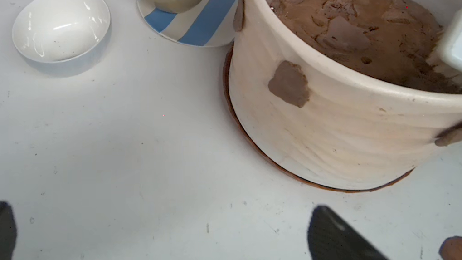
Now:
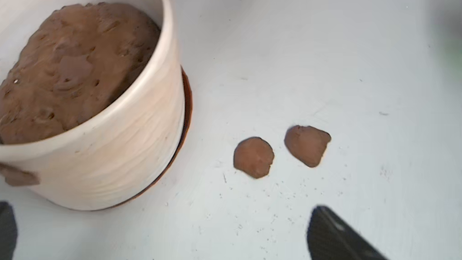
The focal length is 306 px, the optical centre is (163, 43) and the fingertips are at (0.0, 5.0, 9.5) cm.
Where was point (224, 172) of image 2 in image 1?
[423, 247]
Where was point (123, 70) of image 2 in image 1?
[402, 69]
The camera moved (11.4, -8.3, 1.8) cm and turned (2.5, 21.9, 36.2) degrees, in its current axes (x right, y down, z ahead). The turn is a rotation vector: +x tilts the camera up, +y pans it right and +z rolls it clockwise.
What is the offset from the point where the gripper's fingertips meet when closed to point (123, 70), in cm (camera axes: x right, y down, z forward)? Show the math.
Match in image 1: (402, 69)
Lens distortion: small
Without the rotation = (402, 69) rotated by (-2.5, -21.9, -36.2) degrees = (236, -12)
Shift in x = 236 - 123 = 113 px
Pixels from centre = 236 - 163 = 73 px
Depth = (focal length * move right - pixels from centre * move ahead) / shift = (306 * 11.4 - 73 * 1.8) / 113 = (3488.4 - 131.4) / 113 = 3357 / 113 = 29.7 cm
Right of the camera ~ -3.9 cm
Down from the camera ~ 2.4 cm
From the fingertips = (right, down, depth) - fingertips = (-3.9, 2.4, 29.7) - (0.0, 5.0, 9.5) = (-3.9, -2.6, 20.2) cm
Would the fingertips close on that exact spot? no
